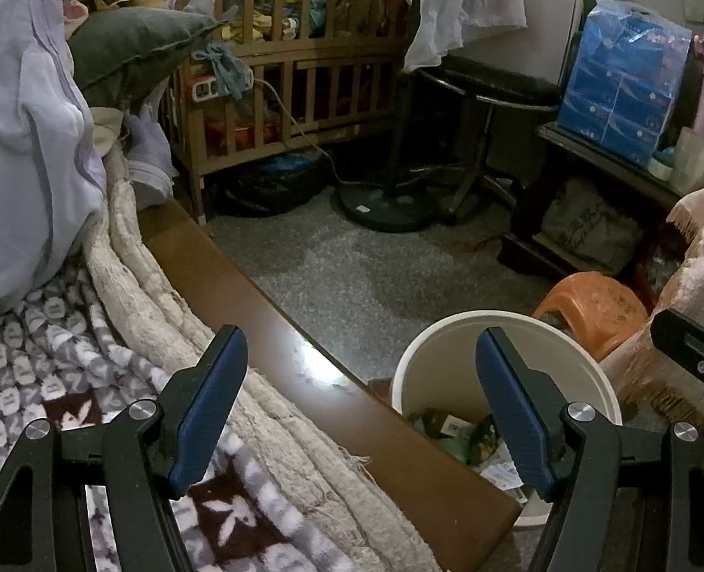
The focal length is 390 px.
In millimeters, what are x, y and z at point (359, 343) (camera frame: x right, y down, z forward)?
(17, 129, 881)

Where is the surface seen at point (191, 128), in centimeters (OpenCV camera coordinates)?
(-40.9, -38.7, 87.4)

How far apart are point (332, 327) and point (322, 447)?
691mm

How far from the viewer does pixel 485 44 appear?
38.04 inches

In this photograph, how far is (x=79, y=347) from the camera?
0.258 metres

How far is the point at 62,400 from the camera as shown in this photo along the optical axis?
24.2 centimetres

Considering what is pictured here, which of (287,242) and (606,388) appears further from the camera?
(287,242)

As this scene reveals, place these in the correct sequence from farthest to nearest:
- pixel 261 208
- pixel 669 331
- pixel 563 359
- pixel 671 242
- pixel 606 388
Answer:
pixel 261 208 → pixel 671 242 → pixel 563 359 → pixel 606 388 → pixel 669 331

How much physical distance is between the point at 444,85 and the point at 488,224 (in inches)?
19.98

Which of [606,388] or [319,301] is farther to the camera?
[319,301]

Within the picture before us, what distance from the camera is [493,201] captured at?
1408 mm

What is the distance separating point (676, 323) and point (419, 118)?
140.4cm

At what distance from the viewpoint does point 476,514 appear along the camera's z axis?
0.683ft

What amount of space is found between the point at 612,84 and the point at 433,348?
78.0 centimetres

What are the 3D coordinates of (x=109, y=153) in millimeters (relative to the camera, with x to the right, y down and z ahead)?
(-272, -138, 359)

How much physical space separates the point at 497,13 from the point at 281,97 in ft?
2.159

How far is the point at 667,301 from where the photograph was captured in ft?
1.293

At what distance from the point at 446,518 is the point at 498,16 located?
1.125 metres

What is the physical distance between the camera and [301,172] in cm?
116.1

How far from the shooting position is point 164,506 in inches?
2.35

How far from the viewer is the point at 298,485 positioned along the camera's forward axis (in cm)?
19.6

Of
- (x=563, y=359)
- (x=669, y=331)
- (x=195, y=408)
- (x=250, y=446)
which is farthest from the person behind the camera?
(x=563, y=359)

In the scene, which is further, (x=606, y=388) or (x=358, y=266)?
(x=358, y=266)
